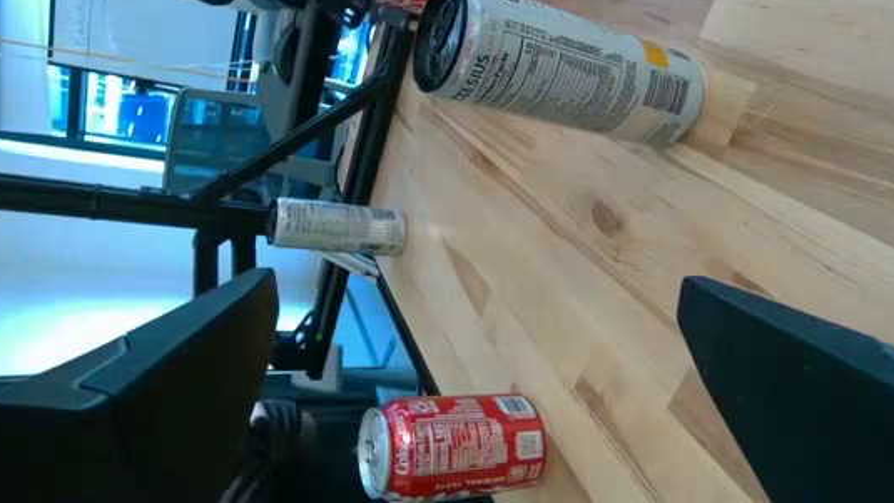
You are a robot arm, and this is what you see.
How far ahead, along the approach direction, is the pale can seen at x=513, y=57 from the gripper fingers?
about 161 millimeters
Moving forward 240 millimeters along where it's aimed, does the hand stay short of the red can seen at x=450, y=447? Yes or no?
no
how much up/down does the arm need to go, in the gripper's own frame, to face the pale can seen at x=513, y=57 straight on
up 31 millimeters
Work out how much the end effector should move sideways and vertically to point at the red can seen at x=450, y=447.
left 3 millimeters and down 214 millimeters
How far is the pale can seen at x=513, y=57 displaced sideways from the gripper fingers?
right 24 millimeters
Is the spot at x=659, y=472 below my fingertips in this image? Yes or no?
yes
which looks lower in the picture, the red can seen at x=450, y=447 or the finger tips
the red can seen at x=450, y=447
